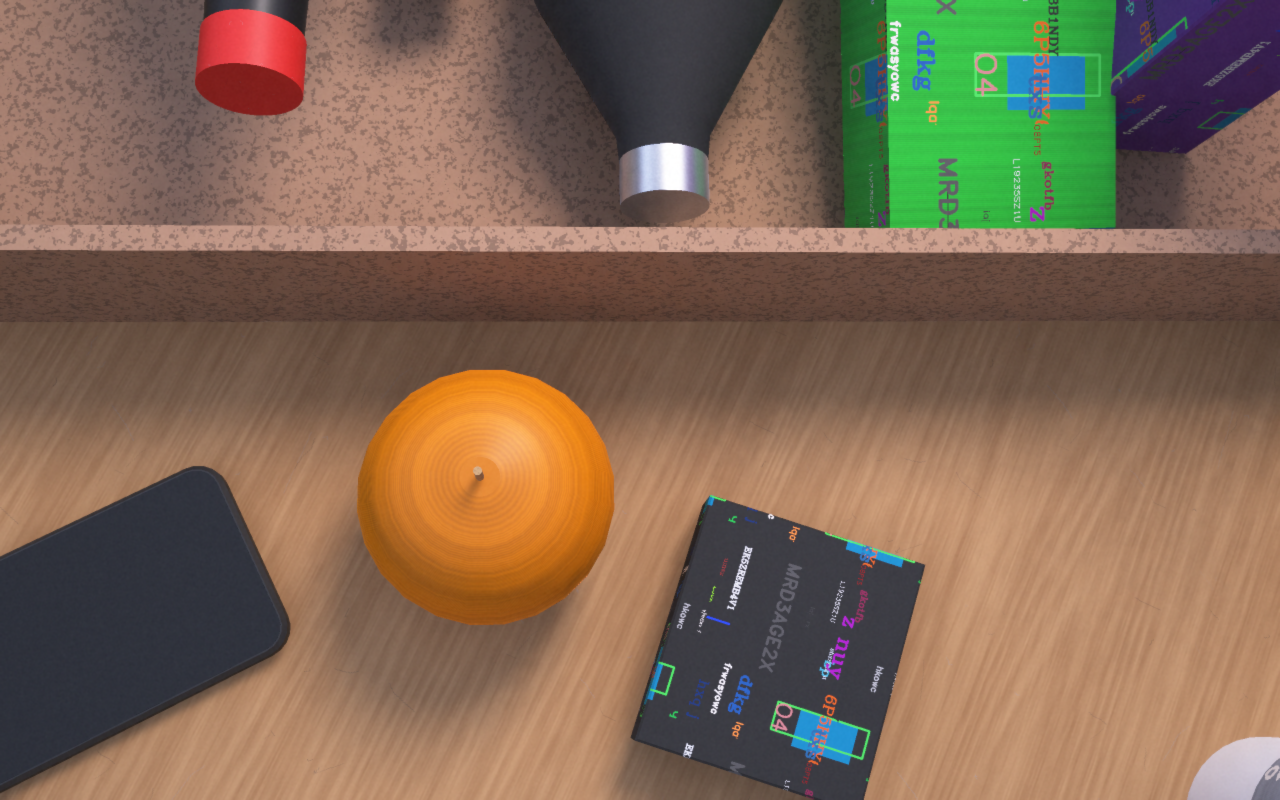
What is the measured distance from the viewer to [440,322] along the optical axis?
454 mm

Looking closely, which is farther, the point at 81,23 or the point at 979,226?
the point at 81,23

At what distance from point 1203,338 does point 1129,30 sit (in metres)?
0.121

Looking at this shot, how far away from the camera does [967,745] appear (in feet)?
1.415

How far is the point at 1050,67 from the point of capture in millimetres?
426

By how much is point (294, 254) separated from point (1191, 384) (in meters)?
0.323

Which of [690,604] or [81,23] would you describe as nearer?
[690,604]

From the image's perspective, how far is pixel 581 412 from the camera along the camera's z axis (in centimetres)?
40.0

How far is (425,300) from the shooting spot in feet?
1.409

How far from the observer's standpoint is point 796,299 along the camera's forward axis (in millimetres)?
436

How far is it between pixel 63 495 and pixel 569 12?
0.783ft

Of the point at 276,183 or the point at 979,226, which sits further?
the point at 276,183

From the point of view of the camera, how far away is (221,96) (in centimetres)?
36.6

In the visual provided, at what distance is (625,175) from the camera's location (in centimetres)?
41.3

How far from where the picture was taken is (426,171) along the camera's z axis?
46.4cm

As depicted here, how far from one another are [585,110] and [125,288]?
17.6 centimetres

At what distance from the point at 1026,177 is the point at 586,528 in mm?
193

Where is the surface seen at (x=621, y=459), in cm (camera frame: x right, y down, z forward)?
(-0.7, 2.1, 44.7)

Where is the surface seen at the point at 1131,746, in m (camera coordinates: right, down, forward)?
(0.170, 0.120, 0.435)

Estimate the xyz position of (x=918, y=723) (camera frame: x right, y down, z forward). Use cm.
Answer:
(9.6, 11.1, 43.2)

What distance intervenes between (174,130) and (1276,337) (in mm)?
417
